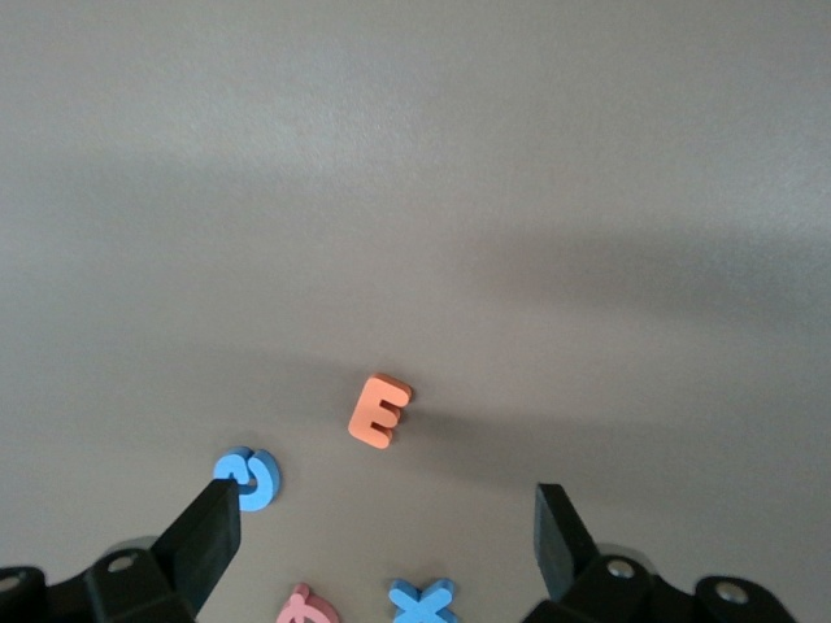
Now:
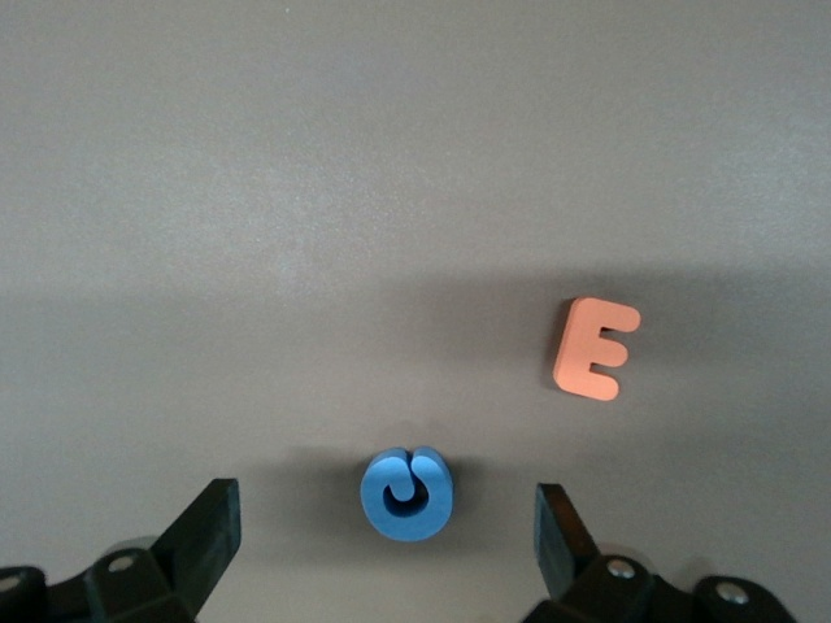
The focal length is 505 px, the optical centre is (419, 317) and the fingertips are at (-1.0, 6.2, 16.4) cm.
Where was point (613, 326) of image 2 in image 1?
[389, 400]
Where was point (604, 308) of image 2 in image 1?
[383, 387]
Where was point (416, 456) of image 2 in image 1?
[253, 456]
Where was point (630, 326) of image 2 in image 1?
[401, 402]
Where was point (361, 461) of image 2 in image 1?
[220, 450]
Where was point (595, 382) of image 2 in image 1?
[373, 435]
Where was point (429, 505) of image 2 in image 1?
[257, 490]
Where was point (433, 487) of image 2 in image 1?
[260, 479]
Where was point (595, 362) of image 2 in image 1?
[374, 422]
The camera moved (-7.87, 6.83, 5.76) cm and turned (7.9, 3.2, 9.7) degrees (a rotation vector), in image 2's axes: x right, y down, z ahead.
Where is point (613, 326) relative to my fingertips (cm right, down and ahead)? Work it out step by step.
Match in image 1: (389, 400)
Lens distortion: small
Without the rotation = (389, 400) rotated by (-7.9, -3.2, -9.7) degrees = (380, 480)
Shift in x = 380 - 613 = -233 px
Pixels from centre = 380 - 419 = -39 px
Depth = (focal length * move right - pixels from centre * move ahead) / shift = (505 * (-7.87) - (-39) * 5.76) / (-233) = (-3974.35 - (-224.64)) / (-233) = -3749.71 / (-233) = 16.1 cm
Right of the camera = (x - centre x) * depth / focal length = (613 - 419) * 16.1 / 505 = 6.2 cm
Down from the camera = (y - centre y) * depth / focal length = (326 - 317) * 16.1 / 505 = 0.3 cm
Offset = (right, down, depth) - fingertips = (6.2, 0.3, 16.1) - (-1.0, 6.2, 16.4) = (7.2, -5.9, -0.3) cm
Between the fingers? no
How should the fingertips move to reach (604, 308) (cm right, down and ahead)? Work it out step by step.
Match in image 1: (383, 387)
Lens distortion: small
Without the rotation = (383, 387) rotated by (-7.9, -3.2, -9.7) degrees = (372, 468)
Shift in x = 372 - 604 = -232 px
Pixels from centre = 372 - 419 = -47 px
Depth = (focal length * move right - pixels from centre * move ahead) / shift = (505 * (-7.87) - (-47) * 5.76) / (-232) = (-3974.35 - (-270.72)) / (-232) = -3703.63 / (-232) = 16.0 cm
Right of the camera = (x - centre x) * depth / focal length = (604 - 419) * 16.0 / 505 = 5.9 cm
Down from the camera = (y - centre y) * depth / focal length = (308 - 317) * 16.0 / 505 = -0.3 cm
Offset = (right, down, depth) - fingertips = (5.9, -0.3, 16.0) - (-1.0, 6.2, 16.4) = (6.9, -6.5, -0.4) cm
Between the fingers? no
